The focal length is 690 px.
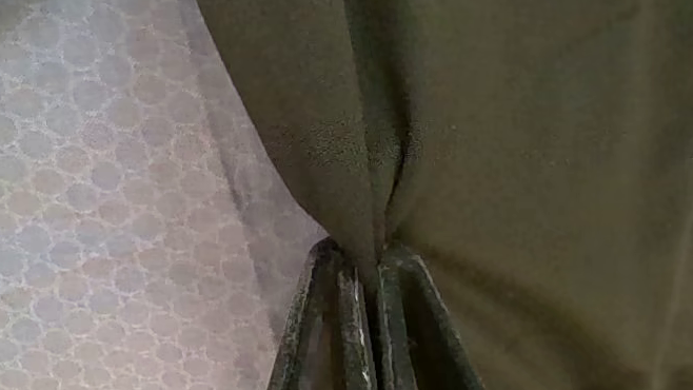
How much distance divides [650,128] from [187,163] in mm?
114

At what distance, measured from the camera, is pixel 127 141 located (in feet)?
0.489

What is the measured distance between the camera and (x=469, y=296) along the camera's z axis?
17.8 centimetres

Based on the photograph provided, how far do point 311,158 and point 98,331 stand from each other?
0.252 feet

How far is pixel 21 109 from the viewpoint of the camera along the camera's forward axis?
14.3 centimetres

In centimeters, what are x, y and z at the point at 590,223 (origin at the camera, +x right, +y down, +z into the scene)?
(6.2, 0.8, 18.1)

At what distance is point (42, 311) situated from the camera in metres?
0.161

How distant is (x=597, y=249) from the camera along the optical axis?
0.603 ft

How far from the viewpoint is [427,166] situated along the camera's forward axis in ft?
0.514

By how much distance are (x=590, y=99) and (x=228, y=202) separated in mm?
90

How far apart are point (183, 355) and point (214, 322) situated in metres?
0.013

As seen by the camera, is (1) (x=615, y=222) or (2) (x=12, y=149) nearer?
(2) (x=12, y=149)

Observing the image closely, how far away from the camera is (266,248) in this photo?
167 millimetres

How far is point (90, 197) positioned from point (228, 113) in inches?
1.44

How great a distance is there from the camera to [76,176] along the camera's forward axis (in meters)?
0.150

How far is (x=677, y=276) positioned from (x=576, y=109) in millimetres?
62

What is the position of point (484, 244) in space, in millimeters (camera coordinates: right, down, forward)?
(33, 12, 169)

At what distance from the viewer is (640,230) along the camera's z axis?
187 mm

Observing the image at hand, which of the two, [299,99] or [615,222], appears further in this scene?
[615,222]

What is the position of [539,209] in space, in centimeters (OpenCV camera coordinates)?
(4.7, 0.4, 17.4)

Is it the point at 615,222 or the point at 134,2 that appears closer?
the point at 134,2
